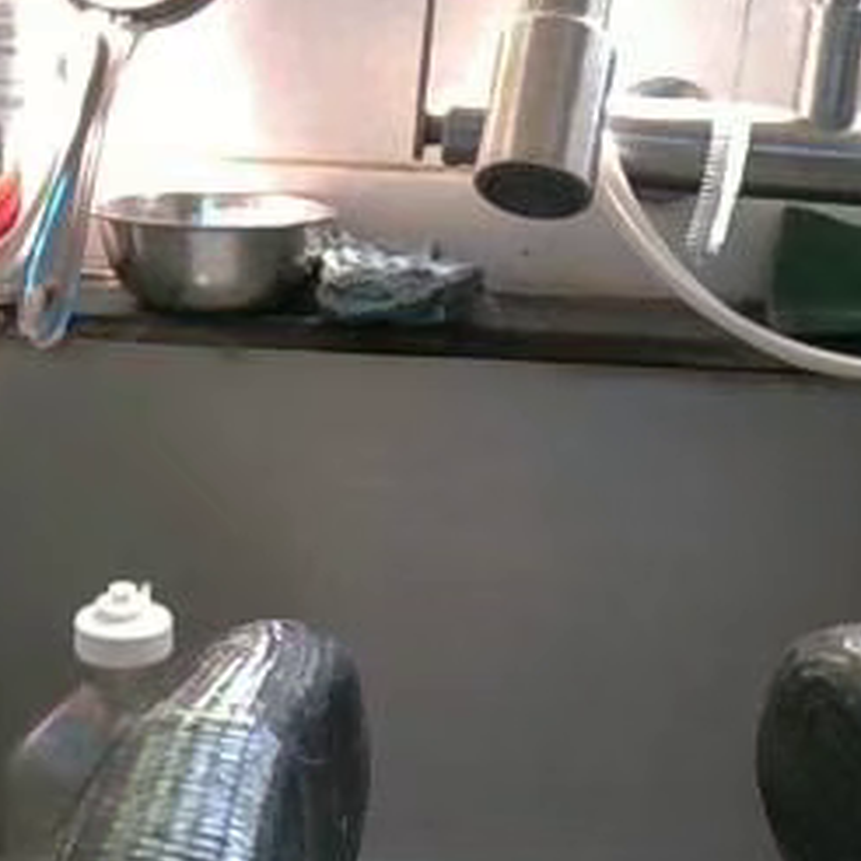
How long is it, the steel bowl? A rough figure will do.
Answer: My estimate is 3 inches.
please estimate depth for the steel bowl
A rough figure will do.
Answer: 19 inches from the camera.
